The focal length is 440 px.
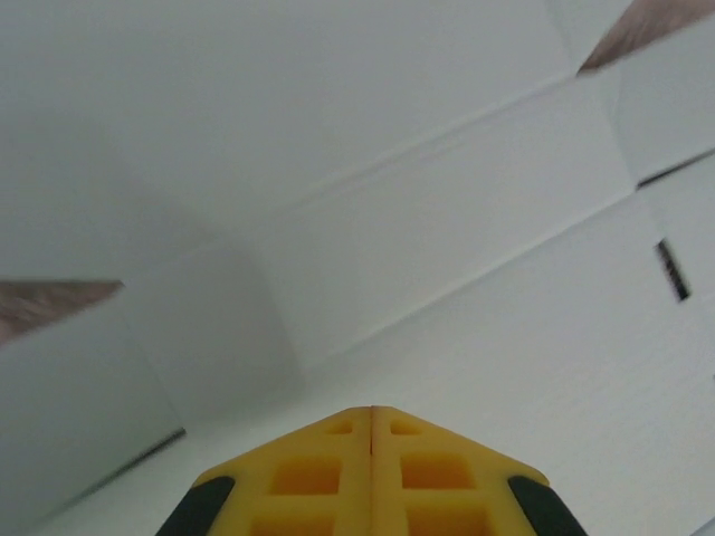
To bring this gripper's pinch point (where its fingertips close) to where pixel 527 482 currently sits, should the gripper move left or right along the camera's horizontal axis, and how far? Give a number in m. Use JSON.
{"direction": "right", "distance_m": 0.022}

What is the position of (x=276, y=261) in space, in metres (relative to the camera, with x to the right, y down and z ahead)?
(-0.023, -0.002, 0.116)

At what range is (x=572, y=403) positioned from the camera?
133mm

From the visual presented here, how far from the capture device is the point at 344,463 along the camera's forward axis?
6.8cm

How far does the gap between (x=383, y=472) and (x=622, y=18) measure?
153mm

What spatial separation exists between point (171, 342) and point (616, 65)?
154 mm

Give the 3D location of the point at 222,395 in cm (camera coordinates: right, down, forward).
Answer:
(-3.6, 3.3, 11.3)

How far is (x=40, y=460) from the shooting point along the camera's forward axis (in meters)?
0.104

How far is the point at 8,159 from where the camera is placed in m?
0.103

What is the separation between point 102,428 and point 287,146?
8.5 cm

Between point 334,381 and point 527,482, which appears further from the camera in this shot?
point 334,381

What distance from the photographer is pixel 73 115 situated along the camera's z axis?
0.106 metres

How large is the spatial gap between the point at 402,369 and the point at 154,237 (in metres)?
0.074

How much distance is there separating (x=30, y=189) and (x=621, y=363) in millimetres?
171

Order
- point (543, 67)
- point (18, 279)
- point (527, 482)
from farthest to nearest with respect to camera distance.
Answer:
1. point (543, 67)
2. point (18, 279)
3. point (527, 482)

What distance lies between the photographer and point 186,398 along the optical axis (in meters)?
0.111

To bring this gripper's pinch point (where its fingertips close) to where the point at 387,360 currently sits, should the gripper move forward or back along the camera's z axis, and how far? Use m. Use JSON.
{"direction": "forward", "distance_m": 0.029}

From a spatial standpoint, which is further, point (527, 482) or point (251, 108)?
point (251, 108)

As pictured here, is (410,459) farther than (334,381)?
No

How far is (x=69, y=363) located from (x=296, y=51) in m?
0.098

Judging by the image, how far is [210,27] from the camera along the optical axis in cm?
11.2

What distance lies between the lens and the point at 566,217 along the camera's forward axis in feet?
0.435

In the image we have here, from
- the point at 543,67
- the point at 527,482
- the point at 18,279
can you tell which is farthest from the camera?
the point at 543,67

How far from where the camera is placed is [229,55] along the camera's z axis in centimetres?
11.3

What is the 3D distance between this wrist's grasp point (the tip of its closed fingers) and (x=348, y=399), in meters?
0.027

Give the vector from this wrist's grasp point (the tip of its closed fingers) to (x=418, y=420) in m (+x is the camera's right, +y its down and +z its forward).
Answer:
(0.009, -0.007, -0.011)

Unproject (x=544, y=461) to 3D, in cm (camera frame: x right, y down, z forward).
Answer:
(5.5, 5.8, 13.1)
